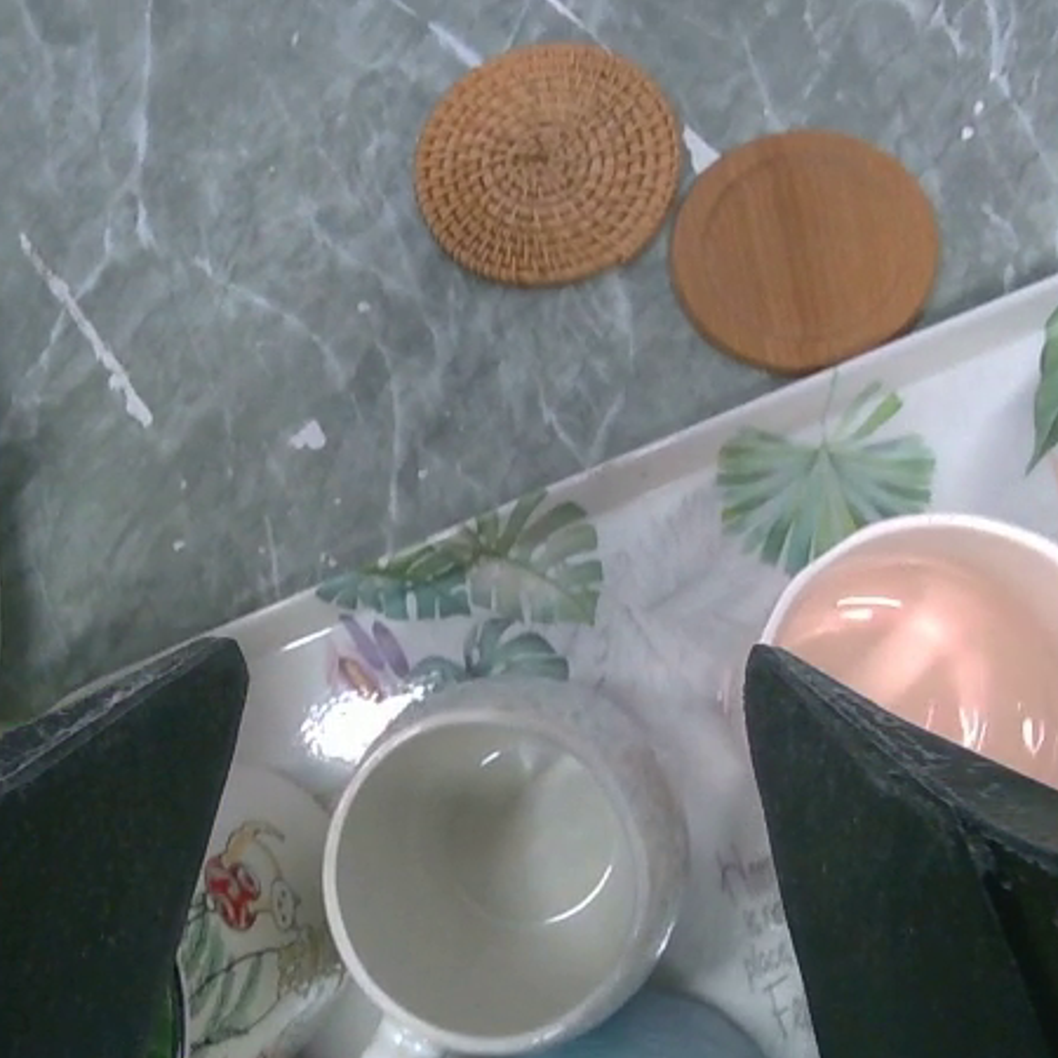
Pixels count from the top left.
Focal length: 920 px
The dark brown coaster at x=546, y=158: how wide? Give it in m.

Around 0.098m, I'd say.

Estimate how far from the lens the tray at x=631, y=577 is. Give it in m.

Close to 0.309m.

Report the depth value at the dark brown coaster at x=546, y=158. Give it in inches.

I'd say 13.4in.

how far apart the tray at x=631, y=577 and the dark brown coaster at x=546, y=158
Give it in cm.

Just about 16.0cm.

